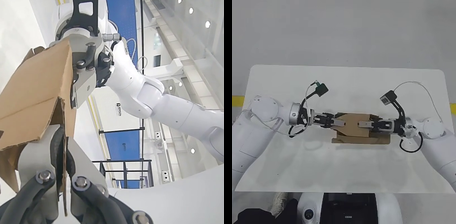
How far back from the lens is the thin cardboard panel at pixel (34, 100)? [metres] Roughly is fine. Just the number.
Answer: 0.1
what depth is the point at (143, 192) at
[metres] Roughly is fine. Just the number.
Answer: 0.4
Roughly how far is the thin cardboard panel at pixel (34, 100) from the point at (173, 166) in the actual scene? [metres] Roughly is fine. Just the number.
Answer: 6.0
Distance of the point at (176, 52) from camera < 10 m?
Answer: Yes.
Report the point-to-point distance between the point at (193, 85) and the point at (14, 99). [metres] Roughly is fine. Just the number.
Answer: 6.0
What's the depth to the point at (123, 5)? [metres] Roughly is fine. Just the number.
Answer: 2.7
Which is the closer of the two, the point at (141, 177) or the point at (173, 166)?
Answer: point at (141, 177)
